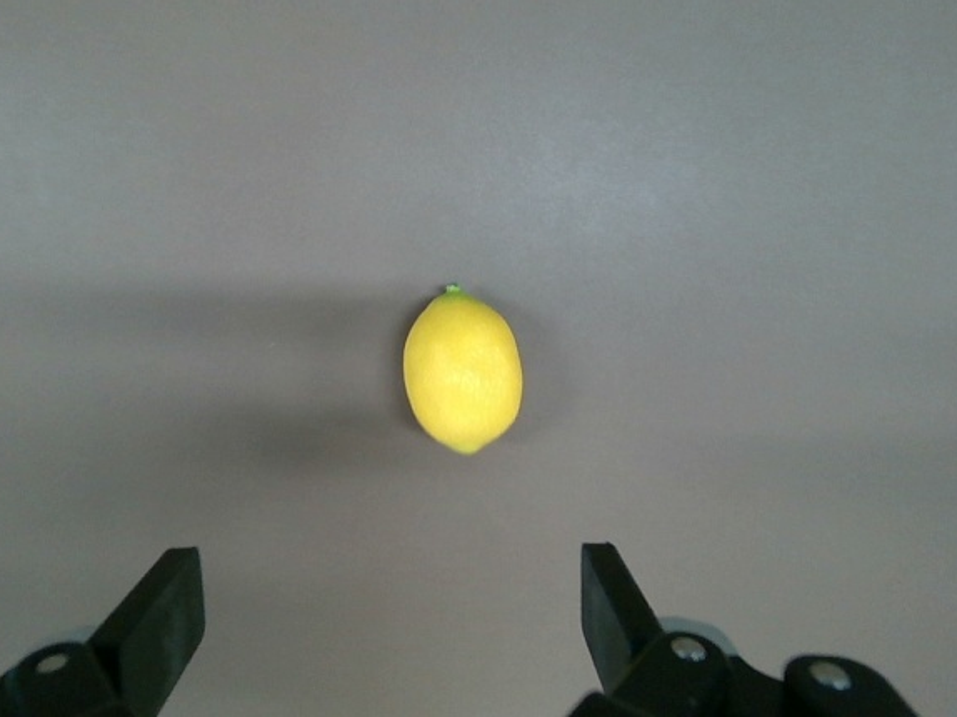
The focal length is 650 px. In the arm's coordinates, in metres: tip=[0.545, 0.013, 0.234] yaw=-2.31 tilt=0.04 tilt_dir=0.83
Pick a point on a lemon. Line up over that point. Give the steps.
Lemon: pixel (462, 376)
Where the gripper would land: (427, 388)
Gap right in the picture ≈ 0.019 m
Gap up in the picture ≈ 0.008 m
Picture right, in the arm's axes = (cos(yaw), sin(yaw)) = (cos(-2.31), sin(-2.31)) = (-0.674, -0.739)
Picture up, in the arm's axes = (-sin(yaw), cos(yaw)) = (0.739, -0.674)
Move = gap right * picture right + gap up * picture up = 0.019 * (-0.674, -0.739) + 0.008 * (0.739, -0.674) = (-0.007, -0.019) m
Goal = tip + move = (0.545, 0.013) + (-0.007, -0.019) = (0.538, -0.006) m
Length of the move = sqrt((-0.007)^2 + (-0.019)^2) = 0.02025 m
Lined up to begin with (within 0.02 m)? 0.02025 >= 0.02, so no
